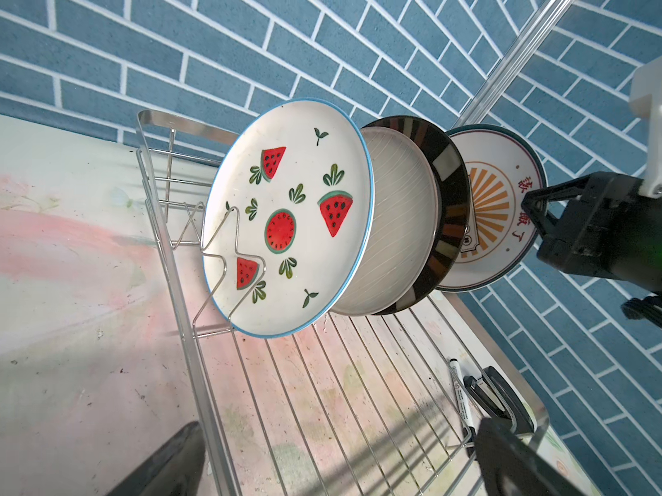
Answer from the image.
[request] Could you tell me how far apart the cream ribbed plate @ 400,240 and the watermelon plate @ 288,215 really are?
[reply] ~11.8 centimeters.
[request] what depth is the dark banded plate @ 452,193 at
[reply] ~27.6 centimeters.
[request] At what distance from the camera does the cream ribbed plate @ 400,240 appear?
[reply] ~29.2 centimeters.
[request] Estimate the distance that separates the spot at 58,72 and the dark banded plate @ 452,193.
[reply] ~46.9 centimeters.
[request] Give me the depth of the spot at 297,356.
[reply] ~30.6 centimeters.
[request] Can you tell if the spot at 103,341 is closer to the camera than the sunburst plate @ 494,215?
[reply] Yes.
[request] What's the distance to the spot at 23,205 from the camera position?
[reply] ~27.9 centimeters.
